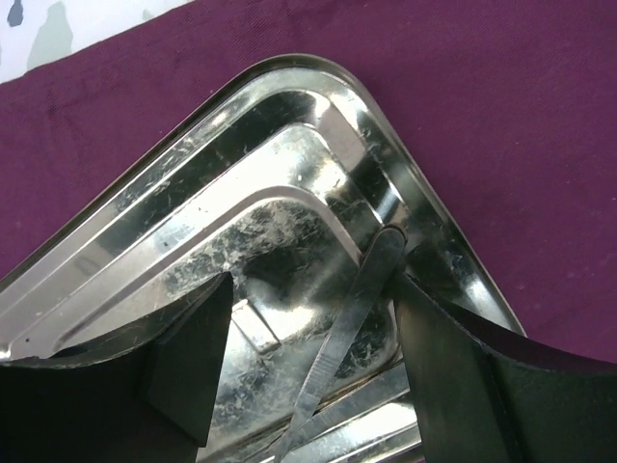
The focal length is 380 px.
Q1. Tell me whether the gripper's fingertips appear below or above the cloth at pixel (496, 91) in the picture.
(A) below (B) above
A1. A

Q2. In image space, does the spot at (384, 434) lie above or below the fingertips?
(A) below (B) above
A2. A

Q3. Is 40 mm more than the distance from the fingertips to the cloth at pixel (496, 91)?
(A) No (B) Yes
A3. A

